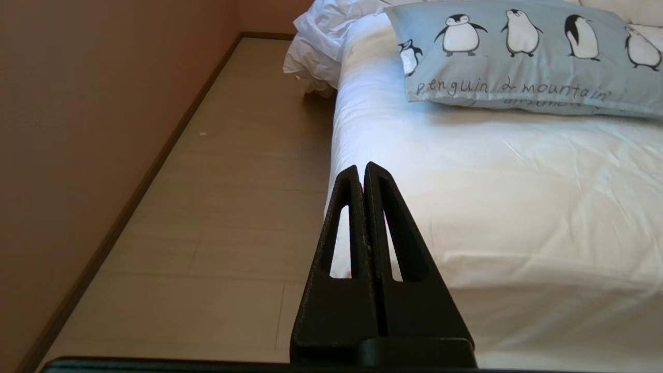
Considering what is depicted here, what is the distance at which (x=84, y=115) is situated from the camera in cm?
94.9

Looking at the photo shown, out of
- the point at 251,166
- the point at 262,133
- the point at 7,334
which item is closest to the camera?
the point at 7,334

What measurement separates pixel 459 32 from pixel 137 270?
3.551ft

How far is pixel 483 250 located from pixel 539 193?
137mm

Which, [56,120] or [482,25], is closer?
[482,25]

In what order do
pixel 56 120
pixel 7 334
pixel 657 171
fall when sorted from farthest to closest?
pixel 56 120 > pixel 7 334 > pixel 657 171

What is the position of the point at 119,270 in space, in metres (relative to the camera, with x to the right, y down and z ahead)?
(-0.659, 0.248, 1.028)

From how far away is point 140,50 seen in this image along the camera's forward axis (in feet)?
3.953

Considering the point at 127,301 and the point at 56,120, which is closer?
the point at 56,120

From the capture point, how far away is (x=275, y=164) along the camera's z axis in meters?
1.414

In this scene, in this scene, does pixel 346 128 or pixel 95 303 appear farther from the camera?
pixel 95 303

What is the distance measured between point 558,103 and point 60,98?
3.803 ft

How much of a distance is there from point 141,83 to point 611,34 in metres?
1.369

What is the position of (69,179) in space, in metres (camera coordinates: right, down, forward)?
(-0.718, -0.030, 0.906)

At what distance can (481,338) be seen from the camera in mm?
545

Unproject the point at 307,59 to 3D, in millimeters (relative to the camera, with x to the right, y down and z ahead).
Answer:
(-94, -493, 1256)

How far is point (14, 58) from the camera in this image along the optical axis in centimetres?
73.9

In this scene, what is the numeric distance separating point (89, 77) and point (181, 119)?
580 millimetres

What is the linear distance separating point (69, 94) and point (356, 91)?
2.545 ft

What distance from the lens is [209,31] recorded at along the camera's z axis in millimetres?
1835

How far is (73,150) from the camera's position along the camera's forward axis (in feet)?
3.008

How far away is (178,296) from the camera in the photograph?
3.203 feet

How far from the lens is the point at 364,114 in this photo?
0.667 metres
